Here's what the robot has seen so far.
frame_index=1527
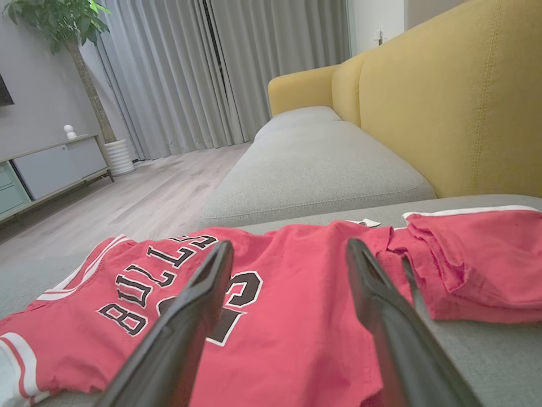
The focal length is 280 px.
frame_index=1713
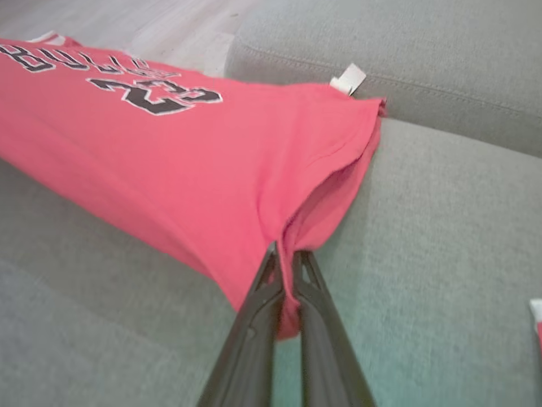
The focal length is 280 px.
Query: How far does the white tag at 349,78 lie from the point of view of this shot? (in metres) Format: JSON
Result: {"value_m": 0.35}
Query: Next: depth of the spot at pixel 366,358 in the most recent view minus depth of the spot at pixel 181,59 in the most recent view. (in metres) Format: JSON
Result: {"value_m": -0.87}
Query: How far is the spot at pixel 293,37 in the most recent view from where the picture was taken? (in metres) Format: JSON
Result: {"value_m": 0.38}
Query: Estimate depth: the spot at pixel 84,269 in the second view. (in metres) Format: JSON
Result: {"value_m": 0.16}
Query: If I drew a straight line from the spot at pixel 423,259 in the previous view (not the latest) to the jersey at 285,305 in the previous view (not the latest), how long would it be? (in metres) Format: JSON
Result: {"value_m": 0.12}
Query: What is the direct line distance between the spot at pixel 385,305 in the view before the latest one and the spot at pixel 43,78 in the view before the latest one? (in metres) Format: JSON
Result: {"value_m": 3.67}
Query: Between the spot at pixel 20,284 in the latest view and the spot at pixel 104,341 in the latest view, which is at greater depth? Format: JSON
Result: {"value": "spot at pixel 20,284 in the latest view"}
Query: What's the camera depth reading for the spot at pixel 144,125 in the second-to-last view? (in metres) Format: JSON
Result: {"value_m": 3.83}
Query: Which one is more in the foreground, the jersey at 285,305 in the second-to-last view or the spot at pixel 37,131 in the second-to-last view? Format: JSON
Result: {"value": "jersey at 285,305 in the second-to-last view"}
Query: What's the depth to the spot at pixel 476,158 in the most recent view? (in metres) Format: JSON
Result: {"value_m": 0.22}
